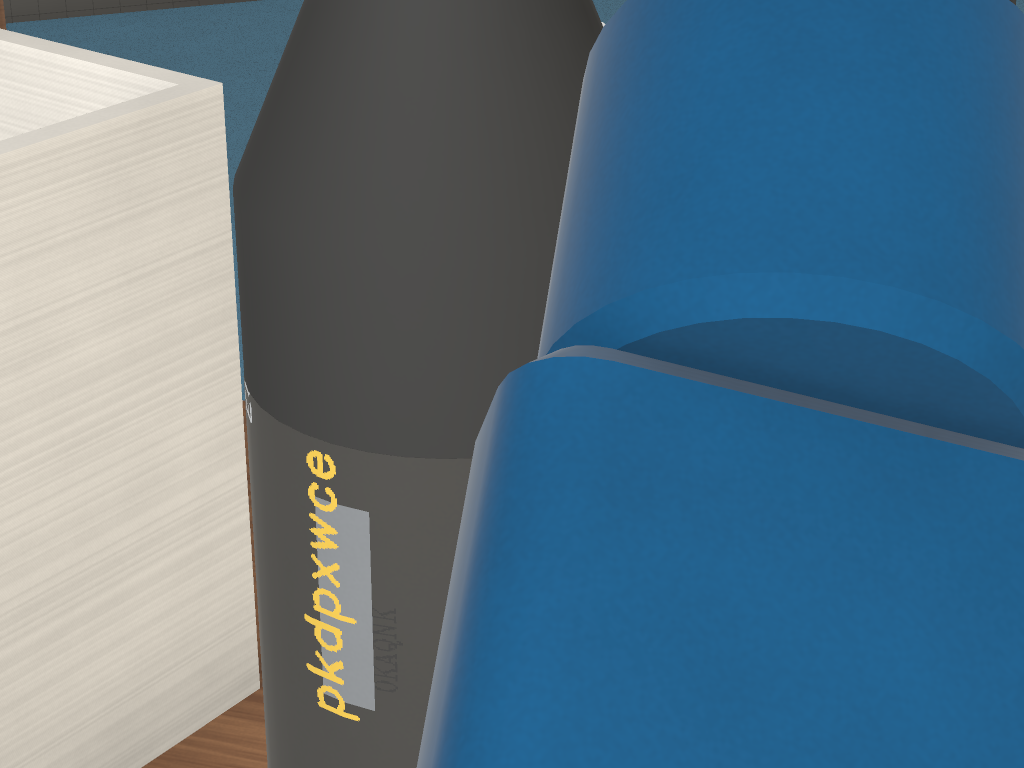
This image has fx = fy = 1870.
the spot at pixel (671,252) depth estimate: 0.178 m.
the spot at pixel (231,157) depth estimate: 2.884 m.
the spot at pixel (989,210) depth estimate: 0.181 m.
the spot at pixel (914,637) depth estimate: 0.168 m.
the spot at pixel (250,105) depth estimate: 3.126 m.
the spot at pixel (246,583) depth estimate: 0.493 m.
